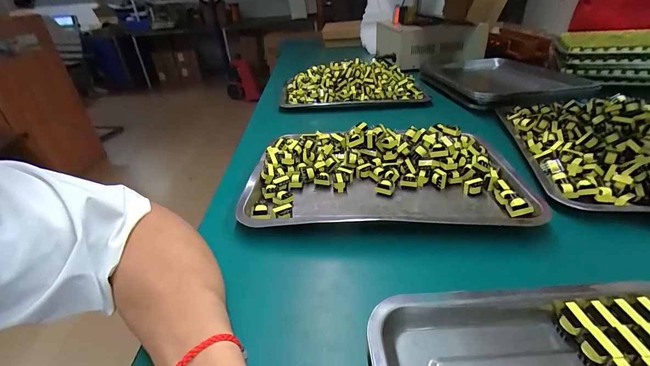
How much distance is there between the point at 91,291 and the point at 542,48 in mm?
1412

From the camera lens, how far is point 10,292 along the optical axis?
21.4 centimetres

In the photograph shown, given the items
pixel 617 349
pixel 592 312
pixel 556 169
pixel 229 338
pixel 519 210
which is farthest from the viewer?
pixel 556 169

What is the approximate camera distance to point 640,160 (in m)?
0.404

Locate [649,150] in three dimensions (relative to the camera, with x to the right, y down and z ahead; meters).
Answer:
(0.426, -0.042, 0.408)

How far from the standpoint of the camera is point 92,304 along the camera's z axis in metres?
0.262

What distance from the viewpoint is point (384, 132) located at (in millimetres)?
524

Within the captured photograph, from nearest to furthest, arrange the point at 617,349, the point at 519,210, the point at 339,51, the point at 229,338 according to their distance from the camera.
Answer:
the point at 229,338, the point at 617,349, the point at 519,210, the point at 339,51

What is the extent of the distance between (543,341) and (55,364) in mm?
847

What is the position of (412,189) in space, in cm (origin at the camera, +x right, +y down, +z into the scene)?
(13.0, 0.9, 46.6)

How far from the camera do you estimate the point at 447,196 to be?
0.458 meters

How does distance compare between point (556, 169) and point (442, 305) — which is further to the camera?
point (556, 169)

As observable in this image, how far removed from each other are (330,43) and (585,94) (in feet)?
4.157

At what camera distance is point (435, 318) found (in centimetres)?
27.4

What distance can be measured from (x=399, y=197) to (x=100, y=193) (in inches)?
14.06

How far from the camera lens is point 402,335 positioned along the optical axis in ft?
0.879

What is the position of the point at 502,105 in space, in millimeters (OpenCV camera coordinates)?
(394, -172, 691)

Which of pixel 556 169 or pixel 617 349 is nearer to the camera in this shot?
pixel 617 349

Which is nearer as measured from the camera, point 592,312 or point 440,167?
point 592,312

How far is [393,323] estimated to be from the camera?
0.898 ft

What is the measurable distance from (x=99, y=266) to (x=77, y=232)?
0.112 feet

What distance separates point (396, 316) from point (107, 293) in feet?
0.834

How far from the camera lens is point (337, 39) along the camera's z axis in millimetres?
1601
